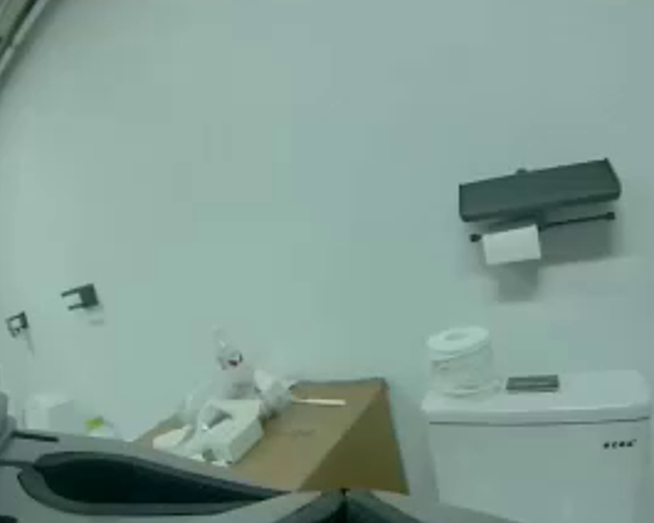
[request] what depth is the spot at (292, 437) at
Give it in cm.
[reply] 72.4 cm or so.
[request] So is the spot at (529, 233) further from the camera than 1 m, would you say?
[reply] no
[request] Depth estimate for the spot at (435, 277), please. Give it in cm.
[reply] The camera is 79.8 cm from the spot at (435, 277).
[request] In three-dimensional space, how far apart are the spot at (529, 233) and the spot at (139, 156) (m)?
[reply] About 1.185 m.
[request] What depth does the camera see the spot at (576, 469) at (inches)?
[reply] Depth: 17.2 in.
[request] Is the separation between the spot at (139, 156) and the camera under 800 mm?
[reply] no
